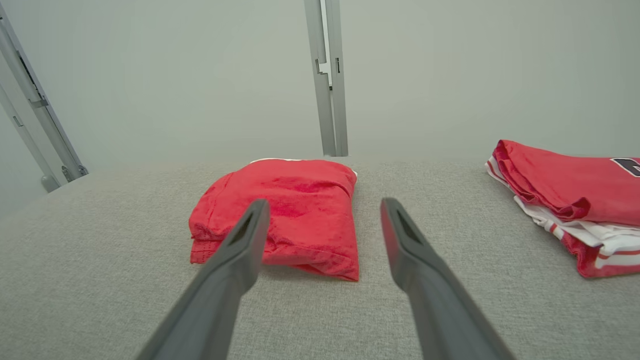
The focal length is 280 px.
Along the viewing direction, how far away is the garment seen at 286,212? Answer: Around 27.5cm.
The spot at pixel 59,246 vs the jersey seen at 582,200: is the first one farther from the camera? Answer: yes
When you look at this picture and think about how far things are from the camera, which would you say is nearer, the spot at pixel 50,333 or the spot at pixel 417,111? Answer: The spot at pixel 50,333, it seems.
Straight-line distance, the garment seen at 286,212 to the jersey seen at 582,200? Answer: I'd say 26.2cm.
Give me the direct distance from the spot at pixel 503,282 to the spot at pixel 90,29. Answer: My estimate is 115.5cm.
